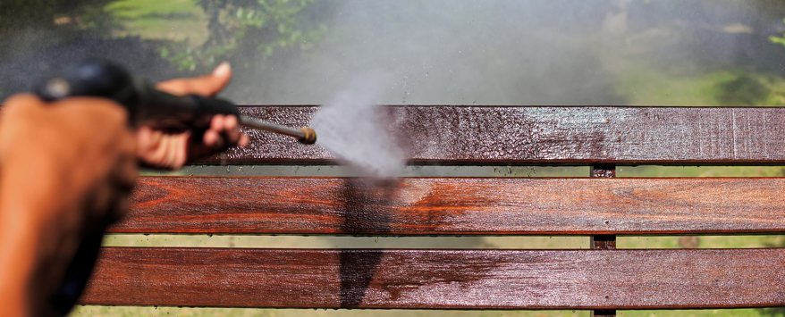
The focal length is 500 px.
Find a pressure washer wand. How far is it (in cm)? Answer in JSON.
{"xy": [150, 100], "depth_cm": 75.4}
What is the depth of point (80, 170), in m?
0.621
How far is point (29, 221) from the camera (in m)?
0.581
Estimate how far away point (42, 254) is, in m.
0.591
